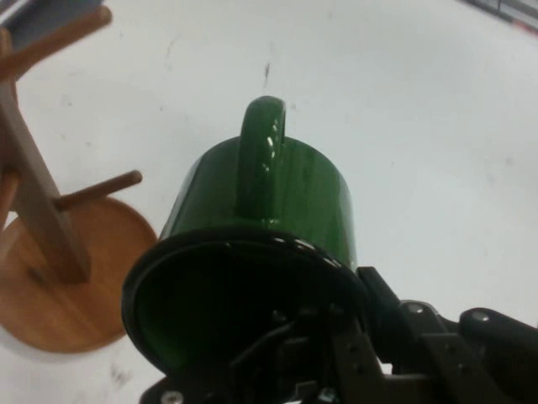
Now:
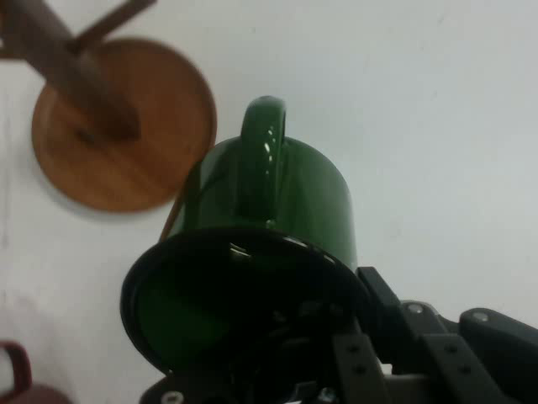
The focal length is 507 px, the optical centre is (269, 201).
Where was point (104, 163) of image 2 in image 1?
[50, 303]
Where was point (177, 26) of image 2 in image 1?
[140, 191]
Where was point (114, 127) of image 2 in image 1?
[69, 271]
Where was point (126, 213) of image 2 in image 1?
[61, 353]
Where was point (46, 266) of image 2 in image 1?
out of view
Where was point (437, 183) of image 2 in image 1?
hidden
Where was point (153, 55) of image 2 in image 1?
[114, 212]
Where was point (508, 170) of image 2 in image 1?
hidden
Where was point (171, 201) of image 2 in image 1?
[108, 345]
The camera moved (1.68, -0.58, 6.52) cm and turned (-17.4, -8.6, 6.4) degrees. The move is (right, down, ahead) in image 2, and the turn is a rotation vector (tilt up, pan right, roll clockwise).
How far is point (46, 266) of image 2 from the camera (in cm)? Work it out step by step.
Same point in image 1: out of view, so can't triangulate
Estimated depth ≈ 41.2 cm
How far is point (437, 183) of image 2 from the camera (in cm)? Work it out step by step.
Same point in image 1: hidden, so can't triangulate
Estimated depth ≈ 41.5 cm
